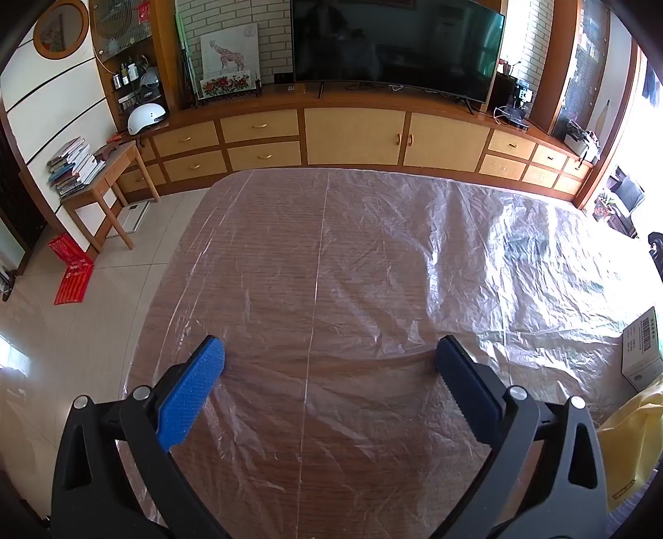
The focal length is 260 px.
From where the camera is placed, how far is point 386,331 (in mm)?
114

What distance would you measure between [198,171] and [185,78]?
0.683 meters

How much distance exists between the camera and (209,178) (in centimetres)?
134.9

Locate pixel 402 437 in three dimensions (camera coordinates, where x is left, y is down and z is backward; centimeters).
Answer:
(-3.0, 6.8, -8.6)

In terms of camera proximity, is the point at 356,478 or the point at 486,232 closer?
the point at 356,478

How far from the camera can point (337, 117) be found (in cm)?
114.4

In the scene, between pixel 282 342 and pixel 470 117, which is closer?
pixel 282 342

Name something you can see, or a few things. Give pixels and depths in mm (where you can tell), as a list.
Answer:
- wooden table [332,270]: 134 mm
- yellow bag [634,448]
- large television [394,46]
- red bag [73,270]
- small cardboard box [642,353]
- long TV cabinet [352,137]: 1240 mm

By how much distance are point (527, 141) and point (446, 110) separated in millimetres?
690

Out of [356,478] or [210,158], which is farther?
[210,158]

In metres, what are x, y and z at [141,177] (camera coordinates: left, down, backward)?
(1.202, -0.607, -1.238)

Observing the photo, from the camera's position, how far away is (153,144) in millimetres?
1112

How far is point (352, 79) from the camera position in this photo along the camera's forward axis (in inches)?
44.39

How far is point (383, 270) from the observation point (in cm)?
13.4

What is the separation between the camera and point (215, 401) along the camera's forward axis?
0.307 ft

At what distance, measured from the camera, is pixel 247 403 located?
0.307 ft

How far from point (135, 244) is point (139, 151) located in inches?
22.75

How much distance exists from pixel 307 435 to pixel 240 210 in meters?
0.140
